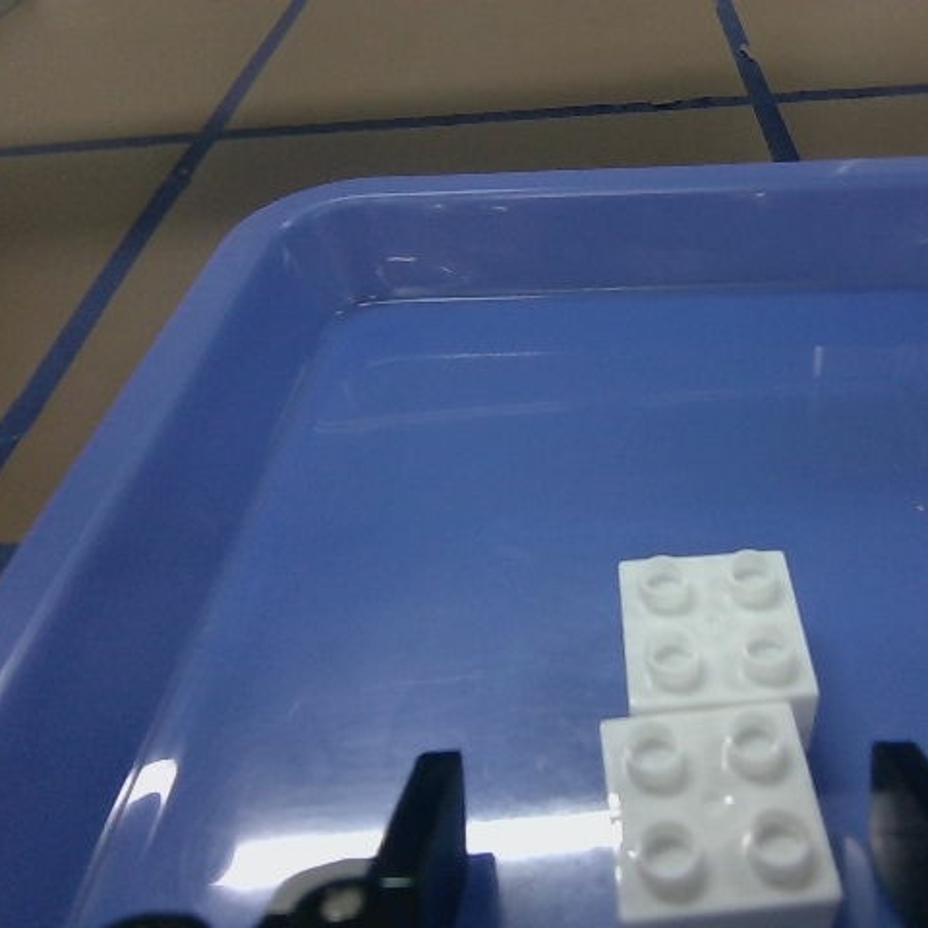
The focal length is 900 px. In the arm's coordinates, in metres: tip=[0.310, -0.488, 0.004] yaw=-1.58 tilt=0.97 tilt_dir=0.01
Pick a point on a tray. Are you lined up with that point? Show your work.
Tray: at (335, 540)
Where the gripper would land if it went straight down: (665, 787)
Offset right in the picture: about -0.074 m
Offset up in the picture: about 0.064 m
Picture right, in the arm's axes = (cos(yaw), sin(yaw)) = (cos(-1.58), sin(-1.58)) = (-0.009, -1.000)
Picture up, in the arm's axes = (-sin(yaw), cos(yaw)) = (1.000, -0.009)
Move = offset right * picture right + offset up * picture up = -0.074 * (-0.009, -1.000) + 0.064 * (1.000, -0.009) = (0.065, 0.073) m
Goal = tip + move = (0.310, -0.488) + (0.065, 0.073) = (0.375, -0.415) m
Length of the move = sqrt(0.065^2 + 0.073^2) = 0.098 m
Lined up (within 0.02 m)? 0.098 >= 0.02, so no
